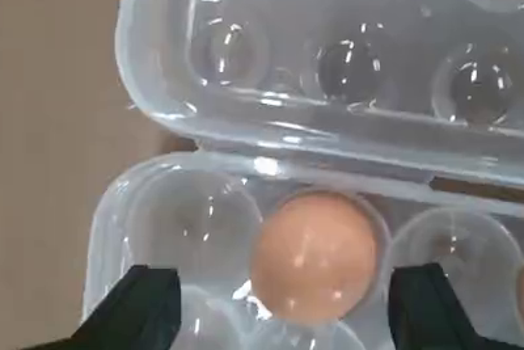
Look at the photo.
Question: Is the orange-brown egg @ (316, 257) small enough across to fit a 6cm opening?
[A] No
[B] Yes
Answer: [B] Yes

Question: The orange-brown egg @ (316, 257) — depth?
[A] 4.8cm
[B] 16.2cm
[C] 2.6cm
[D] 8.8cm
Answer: [B] 16.2cm

